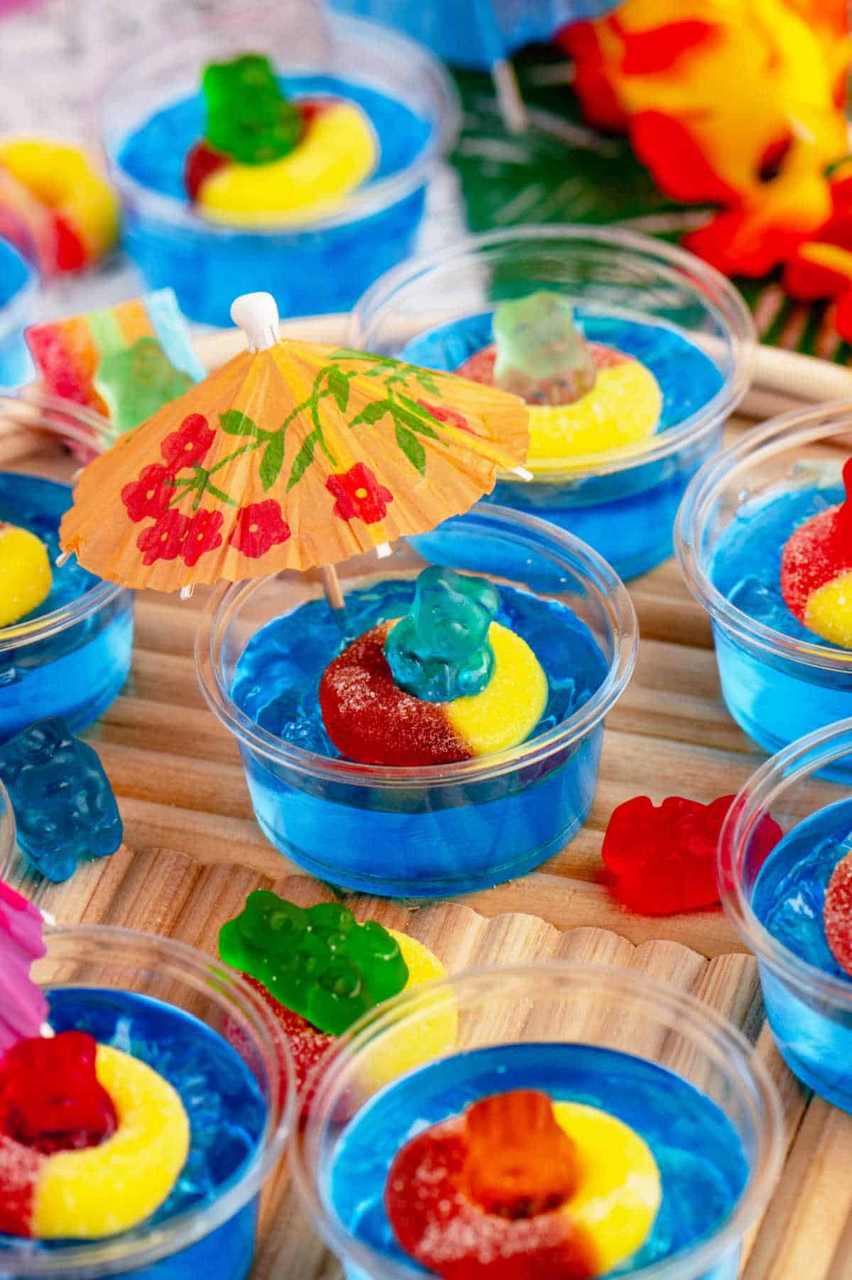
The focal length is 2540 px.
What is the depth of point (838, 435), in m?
0.459
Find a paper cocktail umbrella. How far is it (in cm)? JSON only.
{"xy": [287, 462], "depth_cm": 38.8}
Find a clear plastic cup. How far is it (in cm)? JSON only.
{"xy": [431, 797], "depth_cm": 39.3}
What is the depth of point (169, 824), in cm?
42.6
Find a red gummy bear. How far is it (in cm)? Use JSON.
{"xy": [670, 853], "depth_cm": 40.0}
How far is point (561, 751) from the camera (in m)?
0.399
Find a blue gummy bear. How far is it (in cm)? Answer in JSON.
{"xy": [445, 636], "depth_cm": 39.1}
